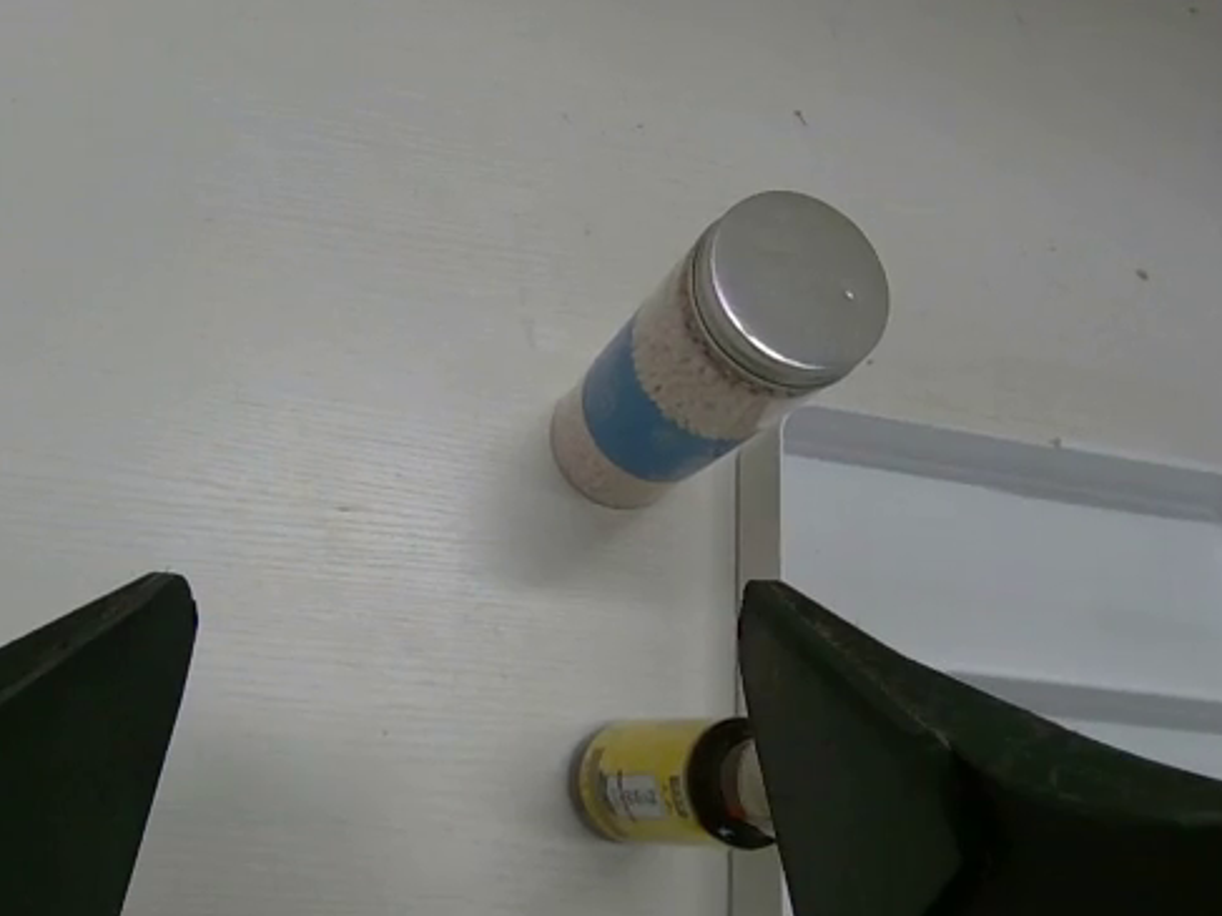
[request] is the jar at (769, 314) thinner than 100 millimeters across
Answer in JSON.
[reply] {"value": true}
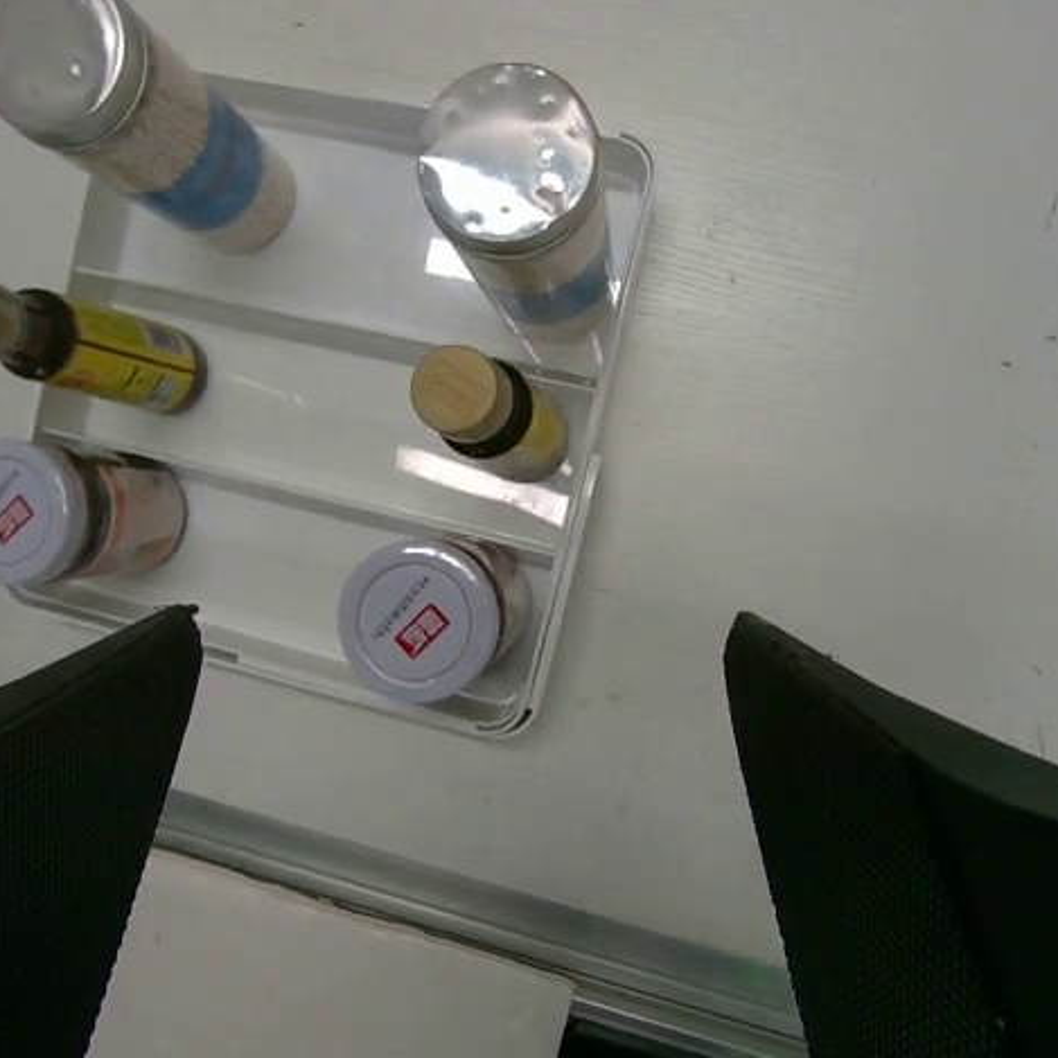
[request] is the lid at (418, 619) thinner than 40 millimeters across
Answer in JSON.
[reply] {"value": false}
